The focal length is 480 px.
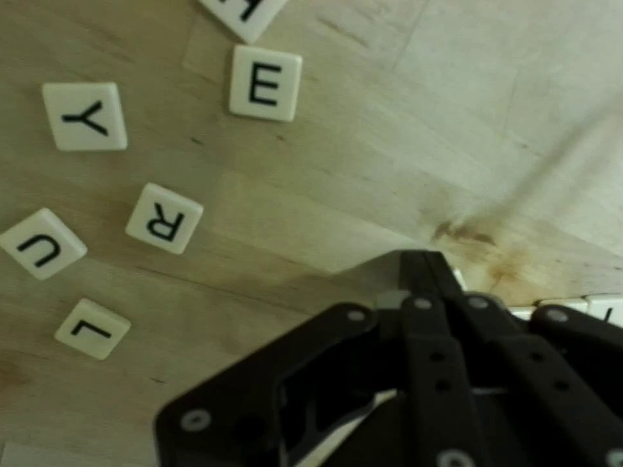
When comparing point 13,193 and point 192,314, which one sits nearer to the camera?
point 13,193

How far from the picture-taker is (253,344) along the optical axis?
7.19 inches

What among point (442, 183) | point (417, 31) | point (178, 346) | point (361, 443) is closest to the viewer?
point (361, 443)

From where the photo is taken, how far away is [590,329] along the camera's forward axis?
110 millimetres

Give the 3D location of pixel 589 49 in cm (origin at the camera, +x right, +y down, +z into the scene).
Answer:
(8.5, -5.6, 14.1)

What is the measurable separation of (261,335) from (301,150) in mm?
74

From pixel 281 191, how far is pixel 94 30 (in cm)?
6.8

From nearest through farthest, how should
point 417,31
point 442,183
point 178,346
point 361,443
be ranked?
point 361,443
point 417,31
point 442,183
point 178,346

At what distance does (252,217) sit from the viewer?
6.24 inches

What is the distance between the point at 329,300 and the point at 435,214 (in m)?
0.05

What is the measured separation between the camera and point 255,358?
10.4 cm

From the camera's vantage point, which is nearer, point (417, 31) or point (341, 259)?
point (417, 31)

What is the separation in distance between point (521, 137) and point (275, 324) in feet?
0.35

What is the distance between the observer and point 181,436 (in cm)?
8.2

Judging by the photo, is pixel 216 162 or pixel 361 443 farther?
pixel 216 162

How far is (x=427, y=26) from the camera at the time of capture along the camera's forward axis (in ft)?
0.44

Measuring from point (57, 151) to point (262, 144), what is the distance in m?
0.06

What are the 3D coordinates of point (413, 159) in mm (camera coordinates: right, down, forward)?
(33, -24, 153)

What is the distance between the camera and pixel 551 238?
17.2 cm

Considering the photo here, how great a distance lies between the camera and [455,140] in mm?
152

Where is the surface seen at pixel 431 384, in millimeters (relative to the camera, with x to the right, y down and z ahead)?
(22, 28, 87)

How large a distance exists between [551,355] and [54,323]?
15.8cm

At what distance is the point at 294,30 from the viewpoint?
0.437 feet
